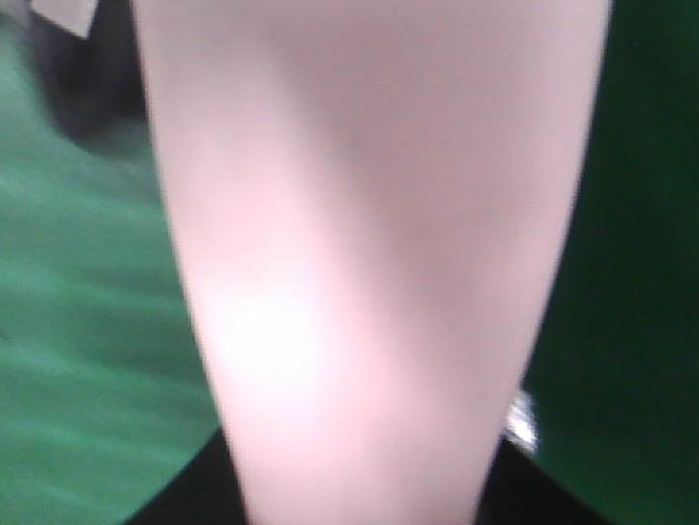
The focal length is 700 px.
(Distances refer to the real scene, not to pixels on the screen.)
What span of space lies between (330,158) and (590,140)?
0.348 feet

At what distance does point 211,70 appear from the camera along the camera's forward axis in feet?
0.21

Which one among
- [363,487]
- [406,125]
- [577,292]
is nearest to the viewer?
[406,125]

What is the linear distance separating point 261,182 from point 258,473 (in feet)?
0.12

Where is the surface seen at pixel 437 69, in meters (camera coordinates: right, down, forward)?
(0.008, -0.017, 0.062)

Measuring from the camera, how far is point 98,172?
169 mm

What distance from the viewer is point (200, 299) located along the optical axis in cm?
7.7

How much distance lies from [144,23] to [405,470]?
5.7cm

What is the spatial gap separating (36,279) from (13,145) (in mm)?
35

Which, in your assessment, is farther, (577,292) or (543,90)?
(577,292)

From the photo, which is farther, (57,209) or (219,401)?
(57,209)

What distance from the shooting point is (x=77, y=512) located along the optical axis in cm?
20.2

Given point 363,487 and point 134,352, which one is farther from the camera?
point 134,352

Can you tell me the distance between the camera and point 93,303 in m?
0.18

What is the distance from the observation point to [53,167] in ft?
0.55

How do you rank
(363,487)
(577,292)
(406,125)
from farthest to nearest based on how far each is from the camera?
1. (577,292)
2. (363,487)
3. (406,125)

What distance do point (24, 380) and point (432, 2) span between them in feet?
0.56

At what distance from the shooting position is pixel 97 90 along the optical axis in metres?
0.14

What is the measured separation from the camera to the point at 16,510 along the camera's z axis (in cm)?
20.4

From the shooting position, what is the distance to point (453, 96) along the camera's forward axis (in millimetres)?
63

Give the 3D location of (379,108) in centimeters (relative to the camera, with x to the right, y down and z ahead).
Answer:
(0.3, -1.4, 6.3)

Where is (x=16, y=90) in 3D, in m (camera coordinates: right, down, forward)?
(-0.076, -0.040, 0.161)
